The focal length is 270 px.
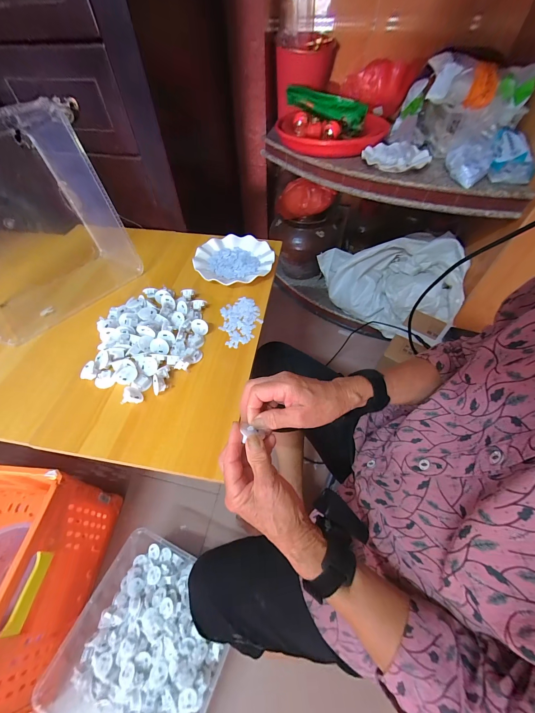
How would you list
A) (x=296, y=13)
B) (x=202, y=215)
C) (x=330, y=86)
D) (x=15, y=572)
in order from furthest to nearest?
(x=202, y=215)
(x=330, y=86)
(x=296, y=13)
(x=15, y=572)

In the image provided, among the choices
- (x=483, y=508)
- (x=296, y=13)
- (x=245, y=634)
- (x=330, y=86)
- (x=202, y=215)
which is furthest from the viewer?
(x=202, y=215)

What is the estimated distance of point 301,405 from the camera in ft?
1.037

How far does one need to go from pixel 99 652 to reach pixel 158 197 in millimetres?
1032

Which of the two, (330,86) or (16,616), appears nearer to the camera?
(16,616)

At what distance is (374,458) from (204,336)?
35.6cm

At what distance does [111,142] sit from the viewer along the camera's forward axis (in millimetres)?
624

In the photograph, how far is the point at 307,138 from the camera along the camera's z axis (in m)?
0.826

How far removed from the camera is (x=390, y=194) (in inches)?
29.68

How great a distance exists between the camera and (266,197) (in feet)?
4.175

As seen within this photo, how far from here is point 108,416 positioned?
0.422 meters

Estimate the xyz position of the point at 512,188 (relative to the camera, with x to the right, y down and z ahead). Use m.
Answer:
(0.611, -0.420, 0.683)

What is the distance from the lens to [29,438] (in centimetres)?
41.6

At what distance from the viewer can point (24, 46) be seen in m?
0.541

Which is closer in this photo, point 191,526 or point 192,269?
point 192,269

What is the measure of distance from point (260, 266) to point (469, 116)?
2.234 feet

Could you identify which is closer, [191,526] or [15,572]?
[15,572]

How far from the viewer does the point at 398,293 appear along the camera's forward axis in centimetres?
95.1

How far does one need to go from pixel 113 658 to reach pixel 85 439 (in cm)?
50.5

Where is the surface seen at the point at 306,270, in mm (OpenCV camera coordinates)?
(173, -387, 1224)

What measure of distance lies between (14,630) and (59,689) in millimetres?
186

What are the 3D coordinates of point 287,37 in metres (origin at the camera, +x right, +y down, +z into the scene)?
(0.063, -0.991, 0.848)

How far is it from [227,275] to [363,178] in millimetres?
495
